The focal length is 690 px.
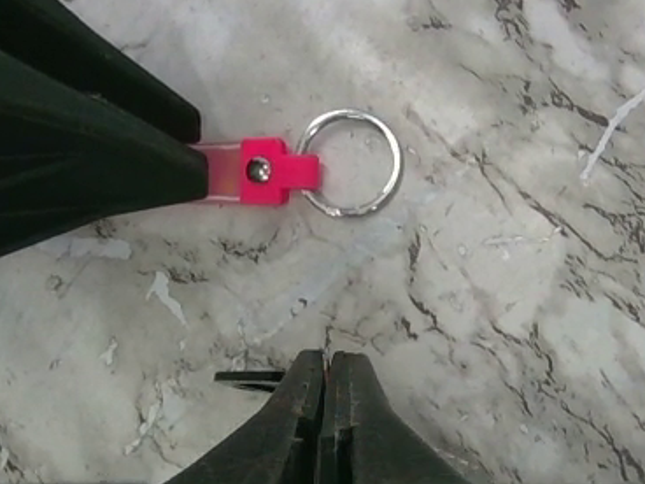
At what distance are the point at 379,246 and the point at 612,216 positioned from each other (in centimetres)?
6.1

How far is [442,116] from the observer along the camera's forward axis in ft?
0.624

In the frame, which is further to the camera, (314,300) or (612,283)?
(314,300)

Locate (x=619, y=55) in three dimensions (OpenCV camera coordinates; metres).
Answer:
(0.077, -0.049, 0.177)

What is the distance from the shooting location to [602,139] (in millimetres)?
176

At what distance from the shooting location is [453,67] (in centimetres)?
19.1

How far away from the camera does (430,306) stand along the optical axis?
0.604ft

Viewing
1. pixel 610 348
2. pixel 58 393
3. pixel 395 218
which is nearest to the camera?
pixel 610 348

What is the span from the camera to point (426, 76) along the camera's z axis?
193 millimetres

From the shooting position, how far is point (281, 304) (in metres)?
0.198

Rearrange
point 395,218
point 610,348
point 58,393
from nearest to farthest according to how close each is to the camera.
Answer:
1. point 610,348
2. point 395,218
3. point 58,393

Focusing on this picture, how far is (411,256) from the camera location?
18.8 cm

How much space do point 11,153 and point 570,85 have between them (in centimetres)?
14.0

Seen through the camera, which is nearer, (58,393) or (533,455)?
(533,455)

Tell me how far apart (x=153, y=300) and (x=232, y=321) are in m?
0.027

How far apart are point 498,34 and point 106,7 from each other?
12.6 centimetres

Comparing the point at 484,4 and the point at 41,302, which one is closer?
the point at 484,4

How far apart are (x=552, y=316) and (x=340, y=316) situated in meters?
0.057

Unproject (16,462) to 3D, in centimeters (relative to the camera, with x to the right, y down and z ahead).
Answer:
(-9.6, 6.9, 21.9)

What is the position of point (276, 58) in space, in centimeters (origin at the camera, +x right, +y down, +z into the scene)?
(-1.4, -5.4, 20.9)

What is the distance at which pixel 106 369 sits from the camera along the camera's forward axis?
0.213m

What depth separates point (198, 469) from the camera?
0.086 metres
